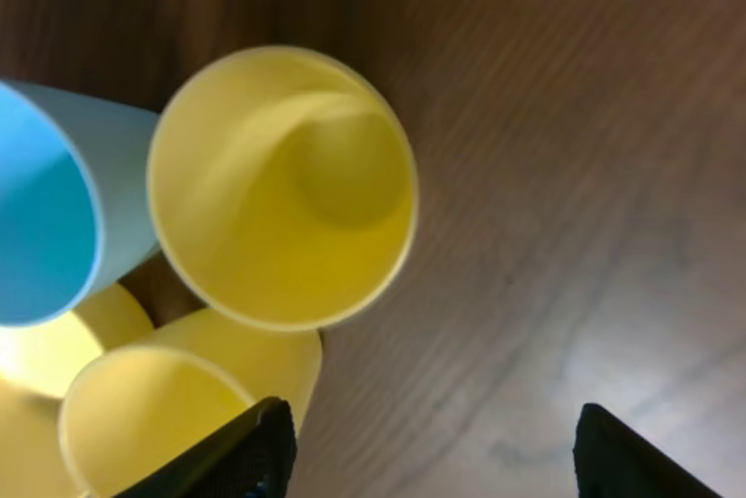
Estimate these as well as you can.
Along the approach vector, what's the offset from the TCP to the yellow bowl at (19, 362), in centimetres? The yellow bowl at (19, 362) is 13.2 centimetres ahead.
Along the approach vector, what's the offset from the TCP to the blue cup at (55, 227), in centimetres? The blue cup at (55, 227) is 9.1 centimetres ahead.
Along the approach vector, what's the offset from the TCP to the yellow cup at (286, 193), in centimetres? The yellow cup at (286, 193) is 11.8 centimetres ahead.
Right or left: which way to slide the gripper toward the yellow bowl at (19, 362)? From what I can see, left.
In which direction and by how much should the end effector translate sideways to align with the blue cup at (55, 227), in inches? Maybe 5.4 inches to the left.
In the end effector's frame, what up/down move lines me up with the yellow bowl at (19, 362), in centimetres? Shift 7.9 centimetres down.
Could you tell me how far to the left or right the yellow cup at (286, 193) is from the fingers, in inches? 2.3 inches to the left, roughly.
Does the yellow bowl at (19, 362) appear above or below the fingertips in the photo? The yellow bowl at (19, 362) appears above the fingertips in the photo.
